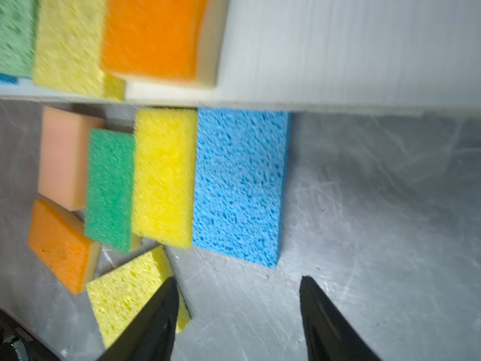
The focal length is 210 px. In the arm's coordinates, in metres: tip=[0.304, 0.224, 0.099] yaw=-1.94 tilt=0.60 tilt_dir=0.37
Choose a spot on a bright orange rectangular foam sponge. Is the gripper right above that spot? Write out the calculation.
Bright orange rectangular foam sponge: at (164, 21)
Going straight down, the gripper lands at: (275, 236)
Offset right in the image ≈ -0.038 m
Offset up in the image ≈ 0.117 m
Image right, in the arm's axes = (cos(yaw), sin(yaw)) = (cos(-1.94), sin(-1.94)) = (-0.361, -0.933)
Image up, in the arm's axes = (-sin(yaw), cos(yaw)) = (0.933, -0.361)
Move = offset right × image right + offset up × image up = -0.038 × (-0.361, -0.933) + 0.117 × (0.933, -0.361) = (0.123, -0.007) m
New position = tip + move = (0.304, 0.224) + (0.123, -0.007) = (0.427, 0.217) m
Distance to move = √(0.123² + (-0.007)²) = 0.123 m
Lined up (within 0.02 m)? 0.123 ≥ 0.02, so no
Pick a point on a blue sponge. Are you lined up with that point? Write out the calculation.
Blue sponge: at (242, 139)
Going straight down, the gripper lands at: (275, 236)
Offset right in the image ≈ -0.026 m
Offset up in the image ≈ 0.068 m
Image right, in the arm's axes = (cos(yaw), sin(yaw)) = (cos(-1.94), sin(-1.94)) = (-0.361, -0.933)
Image up, in the arm's axes = (-sin(yaw), cos(yaw)) = (0.933, -0.361)
Move = offset right × image right + offset up × image up = -0.026 × (-0.361, -0.933) + 0.068 × (0.933, -0.361) = (0.073, 0.000) m
New position = tip + move = (0.304, 0.224) + (0.073, 0.000) = (0.377, 0.224) m
Distance to move = √(0.073² + 0.000²) = 0.073 m
Lined up (within 0.02 m)? 0.073 ≥ 0.02, so no
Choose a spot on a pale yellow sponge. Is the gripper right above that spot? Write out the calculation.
Pale yellow sponge: at (164, 127)
Going straight down, the gripper lands at: (275, 236)
Offset right in the image ≈ -0.100 m
Offset up in the image ≈ 0.080 m
Image right, in the arm's axes = (cos(yaw), sin(yaw)) = (cos(-1.94), sin(-1.94)) = (-0.361, -0.933)
Image up, in the arm's axes = (-sin(yaw), cos(yaw)) = (0.933, -0.361)
Move = offset right × image right + offset up × image up = -0.100 × (-0.361, -0.933) + 0.080 × (0.933, -0.361) = (0.111, 0.064) m
New position = tip + move = (0.304, 0.224) + (0.111, 0.064) = (0.415, 0.288) m
Distance to move = √(0.111² + 0.064²) = 0.128 m
Lined up (within 0.02 m)? 0.128 ≥ 0.02, so no
